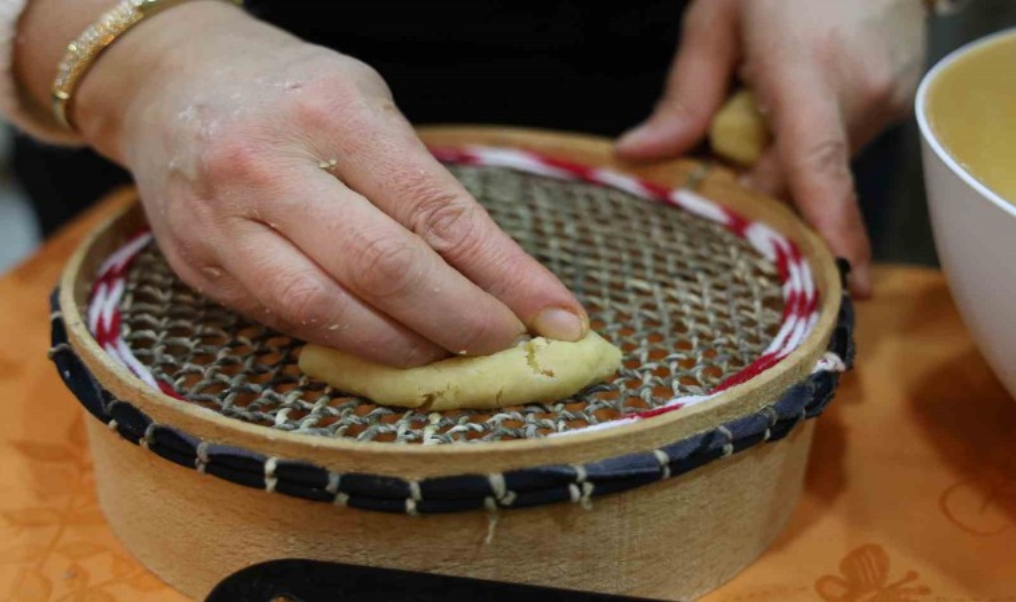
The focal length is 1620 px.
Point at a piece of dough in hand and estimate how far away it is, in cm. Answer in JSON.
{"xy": [471, 375], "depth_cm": 48.7}
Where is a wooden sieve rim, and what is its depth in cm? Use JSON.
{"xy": [515, 448], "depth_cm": 44.1}
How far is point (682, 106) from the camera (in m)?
0.64
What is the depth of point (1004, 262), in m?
0.48
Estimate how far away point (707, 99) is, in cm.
64.3
